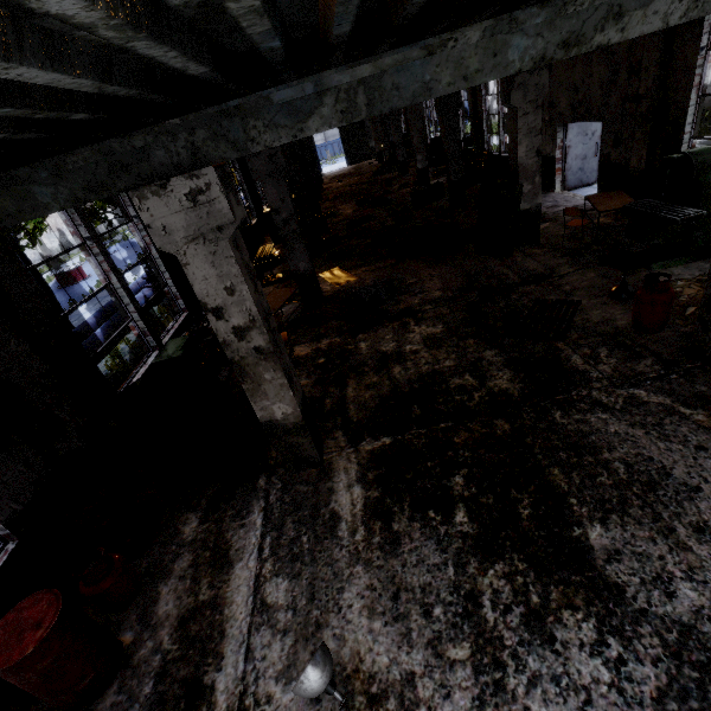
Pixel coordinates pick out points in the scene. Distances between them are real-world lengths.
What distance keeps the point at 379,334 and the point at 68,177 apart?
19.3 feet

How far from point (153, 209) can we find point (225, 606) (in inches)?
163

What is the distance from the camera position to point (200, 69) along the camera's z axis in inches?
103

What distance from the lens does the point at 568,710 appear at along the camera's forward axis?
278 cm

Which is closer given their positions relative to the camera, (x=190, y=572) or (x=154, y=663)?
(x=154, y=663)

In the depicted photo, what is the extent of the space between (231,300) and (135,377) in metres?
4.27

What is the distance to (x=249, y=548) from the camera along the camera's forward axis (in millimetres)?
4574

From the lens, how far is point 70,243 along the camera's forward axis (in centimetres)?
3599

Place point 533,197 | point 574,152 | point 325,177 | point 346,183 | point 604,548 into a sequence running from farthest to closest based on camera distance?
point 325,177 > point 346,183 > point 574,152 > point 533,197 > point 604,548

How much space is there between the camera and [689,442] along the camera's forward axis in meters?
4.36

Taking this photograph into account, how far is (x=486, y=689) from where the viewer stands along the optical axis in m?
2.99

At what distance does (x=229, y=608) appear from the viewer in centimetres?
401

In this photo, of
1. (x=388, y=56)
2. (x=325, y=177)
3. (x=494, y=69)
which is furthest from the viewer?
(x=325, y=177)

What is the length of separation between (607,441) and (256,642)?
14.8 ft

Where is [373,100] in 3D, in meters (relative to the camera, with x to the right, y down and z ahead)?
(0.15, -2.21, 3.31)

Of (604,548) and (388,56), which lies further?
(604,548)

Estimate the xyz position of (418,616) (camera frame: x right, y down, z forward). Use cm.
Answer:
(59, 244, 352)

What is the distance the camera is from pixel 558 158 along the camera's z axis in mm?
13342

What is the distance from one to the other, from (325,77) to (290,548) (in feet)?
15.6

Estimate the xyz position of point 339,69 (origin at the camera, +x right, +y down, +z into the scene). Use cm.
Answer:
(-13, -229, 307)

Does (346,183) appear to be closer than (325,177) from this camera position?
Yes

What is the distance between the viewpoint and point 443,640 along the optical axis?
332 centimetres

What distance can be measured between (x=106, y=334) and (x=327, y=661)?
30.6 ft
